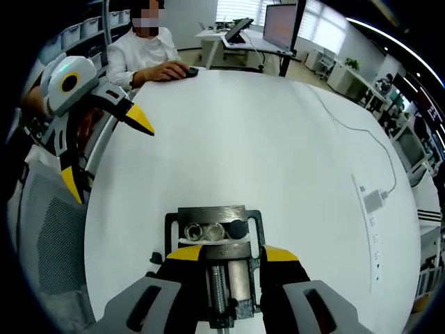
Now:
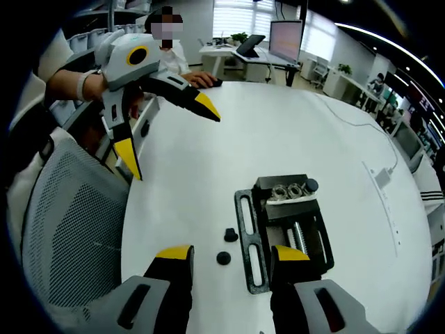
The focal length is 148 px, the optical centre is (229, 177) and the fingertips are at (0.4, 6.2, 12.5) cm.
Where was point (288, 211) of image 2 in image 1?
[203, 253]
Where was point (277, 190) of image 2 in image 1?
[191, 228]
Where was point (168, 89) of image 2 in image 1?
[106, 103]
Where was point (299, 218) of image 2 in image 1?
[221, 261]
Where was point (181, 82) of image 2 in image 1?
[117, 95]
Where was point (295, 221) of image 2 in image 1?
[213, 265]
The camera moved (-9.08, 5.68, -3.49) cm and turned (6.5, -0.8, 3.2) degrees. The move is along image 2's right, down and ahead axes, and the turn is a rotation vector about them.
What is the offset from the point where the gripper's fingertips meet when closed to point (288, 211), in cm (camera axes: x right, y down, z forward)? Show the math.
In image 1: (203, 253)
Lens distortion: too large to triangulate
Depth by eye ≈ 16.5 cm
Right of the camera ≈ 7.1 cm
Down from the camera ≈ 4.1 cm
From the fingertips = (right, down, depth) − fingertips = (7.1, 4.1, 16.5) − (0.4, 6.2, 12.5) = (6.7, -2.1, 4.0) cm
Between the fingers? no
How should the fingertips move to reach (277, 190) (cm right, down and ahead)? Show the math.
In image 1: (191, 228)
Lens distortion: small
Corrected for the turn = (191, 228) rotated by (-6.5, 0.8, -3.2) degrees = (195, 250)
Parallax in x = 195 − 277 = -82 px
Pixels from centre = 195 − 229 = -34 px
Depth = (focal length × move right − pixels from centre × move ahead) ÷ parallax = (148 × (-9.08) − (-34) × (-3.49)) ÷ (-82) = (-1343.84 − 118.66) ÷ (-82) = -1462.5 ÷ (-82) = 17.8 cm
Right of the camera ≈ 6.0 cm
Down from the camera ≈ 1.6 cm
From the fingertips = (right, down, depth) − fingertips = (6.0, 1.6, 17.8) − (0.4, 6.2, 12.5) = (5.6, -4.6, 5.3) cm
Between the fingers? no
